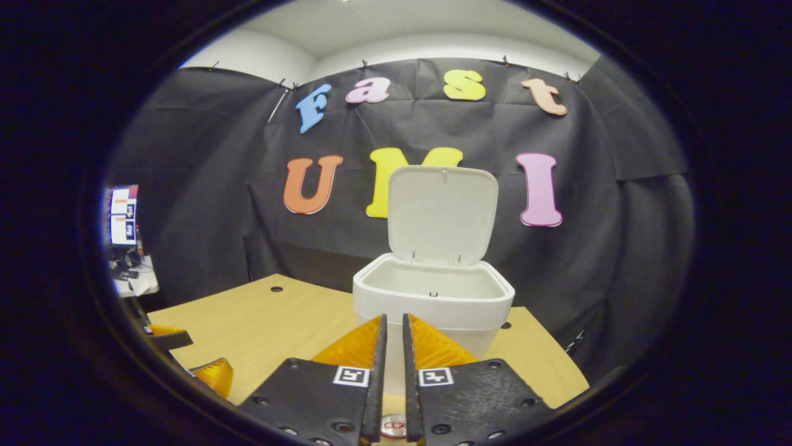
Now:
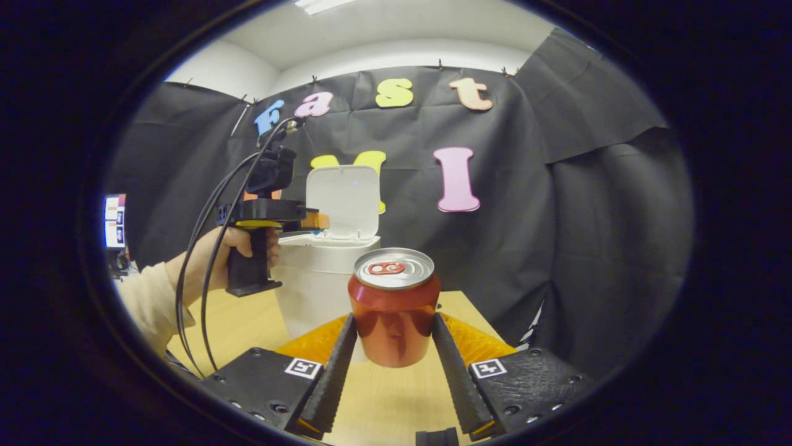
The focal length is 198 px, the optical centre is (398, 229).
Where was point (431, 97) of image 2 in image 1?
[504, 94]
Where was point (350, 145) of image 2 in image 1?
[418, 138]
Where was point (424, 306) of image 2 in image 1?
moved
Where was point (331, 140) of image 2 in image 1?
[395, 131]
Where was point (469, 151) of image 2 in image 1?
[552, 160]
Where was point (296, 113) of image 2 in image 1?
[347, 98]
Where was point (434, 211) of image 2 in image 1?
[515, 223]
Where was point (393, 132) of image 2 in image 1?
[466, 128]
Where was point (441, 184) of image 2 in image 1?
[525, 193]
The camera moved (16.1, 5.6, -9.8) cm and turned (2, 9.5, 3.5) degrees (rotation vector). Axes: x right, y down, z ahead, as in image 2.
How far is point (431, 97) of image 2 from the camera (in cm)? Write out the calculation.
In image 1: (504, 94)
Lens distortion: too large to triangulate
Depth by eye ≈ 76.0 cm
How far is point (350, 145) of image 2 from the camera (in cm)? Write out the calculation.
In image 1: (418, 138)
Lens distortion: too large to triangulate
Depth by eye ≈ 80.8 cm
